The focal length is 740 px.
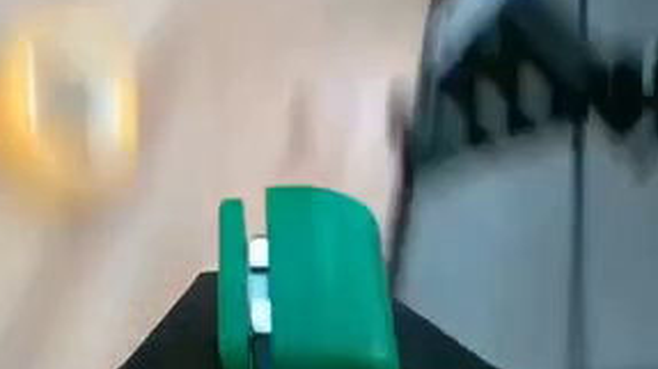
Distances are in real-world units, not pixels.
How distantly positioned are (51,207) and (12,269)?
0.105 ft

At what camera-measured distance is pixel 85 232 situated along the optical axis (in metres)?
0.300

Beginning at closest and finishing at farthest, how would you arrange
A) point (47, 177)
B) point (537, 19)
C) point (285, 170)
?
point (47, 177) → point (285, 170) → point (537, 19)

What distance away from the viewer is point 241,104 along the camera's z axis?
1.295 feet

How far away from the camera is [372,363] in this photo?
0.073m

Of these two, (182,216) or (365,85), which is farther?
(365,85)

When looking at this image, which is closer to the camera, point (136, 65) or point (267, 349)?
point (267, 349)

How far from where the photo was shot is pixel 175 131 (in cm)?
35.4

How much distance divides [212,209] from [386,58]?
0.691ft

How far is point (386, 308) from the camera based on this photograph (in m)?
0.078

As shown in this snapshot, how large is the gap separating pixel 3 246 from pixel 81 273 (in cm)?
3.5

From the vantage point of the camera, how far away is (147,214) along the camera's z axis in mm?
327

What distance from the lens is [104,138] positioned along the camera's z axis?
0.303 metres

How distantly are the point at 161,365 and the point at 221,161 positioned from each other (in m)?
0.301

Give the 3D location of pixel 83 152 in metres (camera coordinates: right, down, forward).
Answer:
(-0.106, -0.014, 0.310)

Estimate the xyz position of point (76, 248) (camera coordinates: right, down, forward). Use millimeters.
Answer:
(-104, 27, 295)

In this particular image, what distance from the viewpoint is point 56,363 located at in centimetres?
27.3

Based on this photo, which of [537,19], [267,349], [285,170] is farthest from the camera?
[537,19]

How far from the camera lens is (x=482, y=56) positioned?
2.259 ft

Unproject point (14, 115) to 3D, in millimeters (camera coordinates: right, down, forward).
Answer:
(-119, -26, 267)

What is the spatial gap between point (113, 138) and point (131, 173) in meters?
0.032

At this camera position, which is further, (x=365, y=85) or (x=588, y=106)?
(x=588, y=106)

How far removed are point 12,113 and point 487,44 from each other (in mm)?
495
